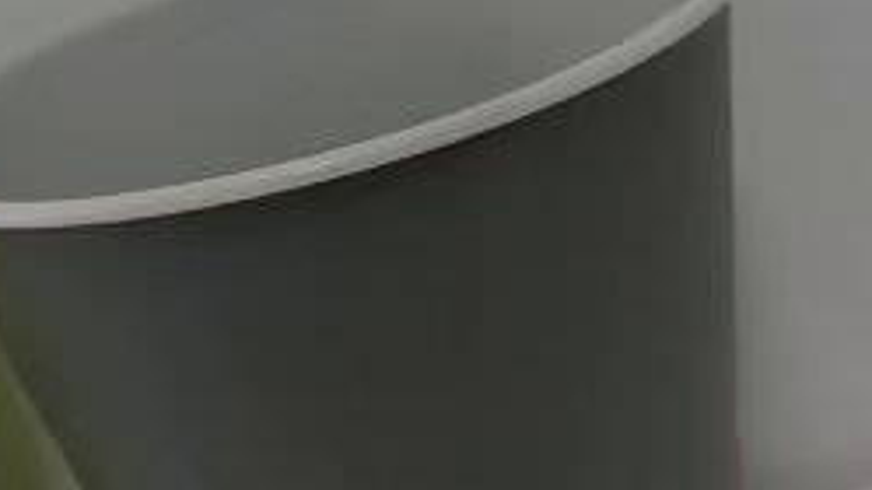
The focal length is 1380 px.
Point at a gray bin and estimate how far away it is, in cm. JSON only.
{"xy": [407, 362], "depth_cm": 27.3}
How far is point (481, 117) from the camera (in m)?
0.243
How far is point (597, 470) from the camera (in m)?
0.305
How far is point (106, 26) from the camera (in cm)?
38.3
